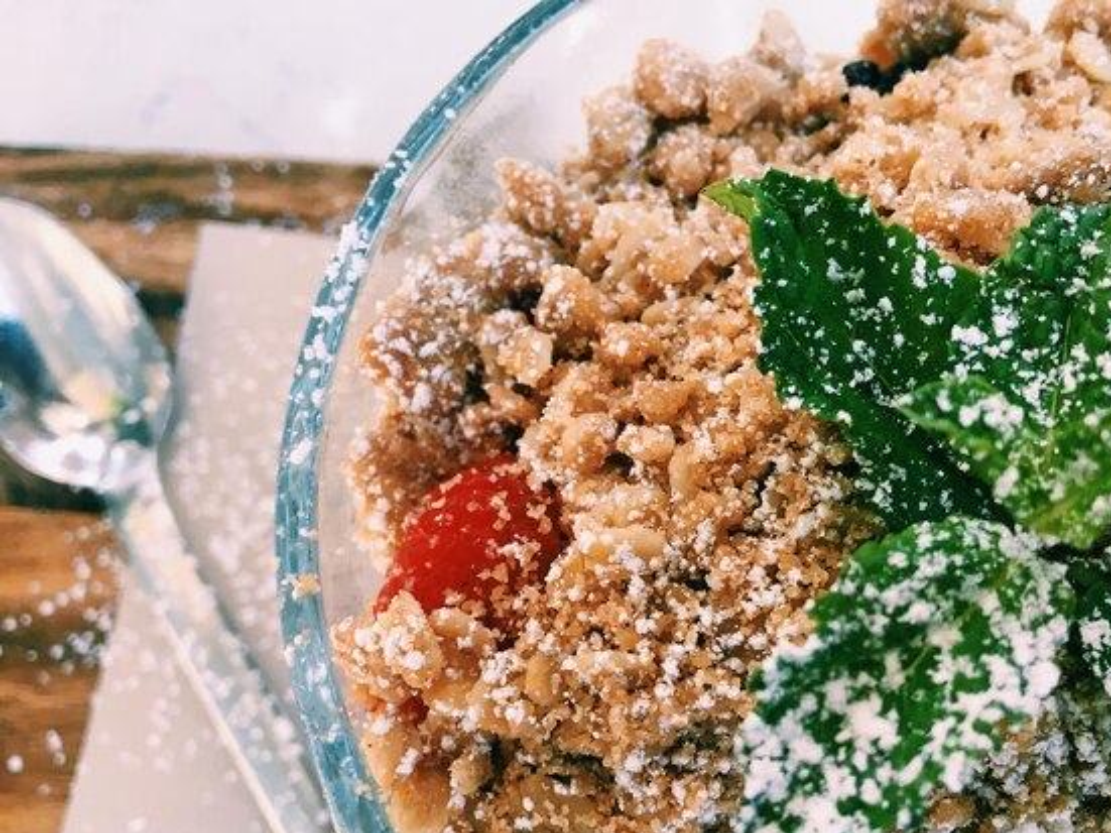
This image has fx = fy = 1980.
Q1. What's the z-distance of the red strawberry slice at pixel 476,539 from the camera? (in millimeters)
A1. Roughly 215 millimeters.

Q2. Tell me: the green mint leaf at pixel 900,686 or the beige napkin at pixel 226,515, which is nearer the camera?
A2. The green mint leaf is closer to the camera.

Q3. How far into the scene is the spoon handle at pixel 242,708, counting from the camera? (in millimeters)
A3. Approximately 272 millimeters.

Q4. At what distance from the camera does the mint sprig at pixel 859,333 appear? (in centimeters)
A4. 20.2 centimeters.

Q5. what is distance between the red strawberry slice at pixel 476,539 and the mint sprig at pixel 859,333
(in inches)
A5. Estimated: 1.9 inches.

